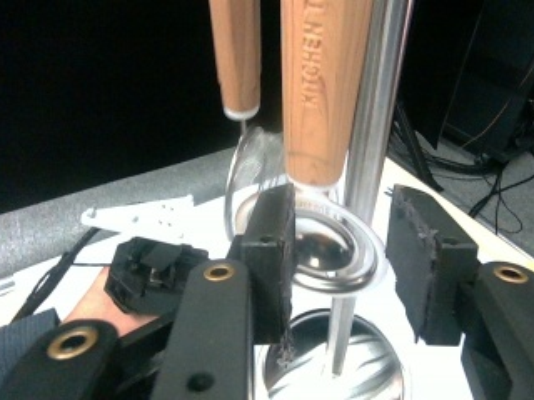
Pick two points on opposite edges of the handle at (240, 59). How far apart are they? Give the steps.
Actual size ≈ 1.6 cm
Edge pixels: (216, 59), (259, 59)
Size in the image = 259 - 216 = 43 px
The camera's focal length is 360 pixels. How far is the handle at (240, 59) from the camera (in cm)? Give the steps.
Distance from the camera = focal length · actual size / size in the image = 360 · 1.6 / 43 = 13.4 cm
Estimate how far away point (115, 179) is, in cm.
139.3
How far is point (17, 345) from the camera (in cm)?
29.0
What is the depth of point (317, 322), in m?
0.385
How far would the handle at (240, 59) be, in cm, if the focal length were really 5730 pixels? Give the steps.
Distance from the camera = focal length · actual size / size in the image = 5730 · 1.6 / 43 = 213.2 cm
